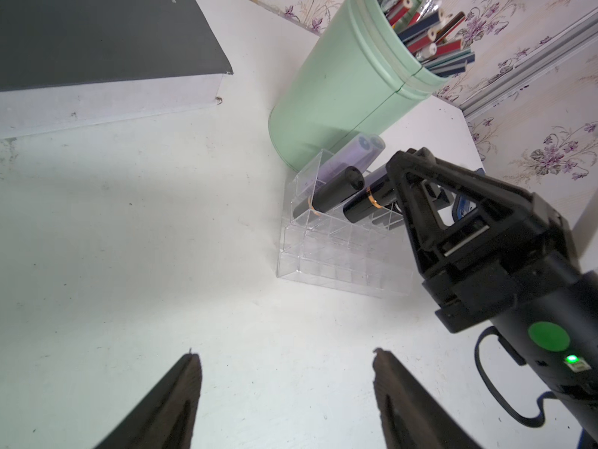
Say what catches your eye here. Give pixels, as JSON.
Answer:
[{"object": "clear organizer", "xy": [342, 253]}]

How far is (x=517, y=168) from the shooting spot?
0.663m

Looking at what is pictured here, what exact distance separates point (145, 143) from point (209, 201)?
7.0 centimetres

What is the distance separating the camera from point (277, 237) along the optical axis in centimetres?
25.4

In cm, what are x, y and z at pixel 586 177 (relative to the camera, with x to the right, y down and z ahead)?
(62.1, -9.4, 56.9)

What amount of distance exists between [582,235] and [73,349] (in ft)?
0.947

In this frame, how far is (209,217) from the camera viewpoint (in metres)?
0.222

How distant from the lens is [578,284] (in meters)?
0.128

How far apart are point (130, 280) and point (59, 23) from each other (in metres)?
0.173

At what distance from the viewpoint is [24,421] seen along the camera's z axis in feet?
0.436

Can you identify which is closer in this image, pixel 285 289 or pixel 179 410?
pixel 179 410

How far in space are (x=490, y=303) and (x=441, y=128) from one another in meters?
0.541

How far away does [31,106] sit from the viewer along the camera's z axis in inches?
6.04

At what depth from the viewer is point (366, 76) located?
7.40 inches

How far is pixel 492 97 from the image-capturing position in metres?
0.690

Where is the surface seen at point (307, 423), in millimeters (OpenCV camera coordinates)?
(7, 159, 217)

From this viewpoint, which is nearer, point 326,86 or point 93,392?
point 93,392

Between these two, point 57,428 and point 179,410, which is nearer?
point 179,410
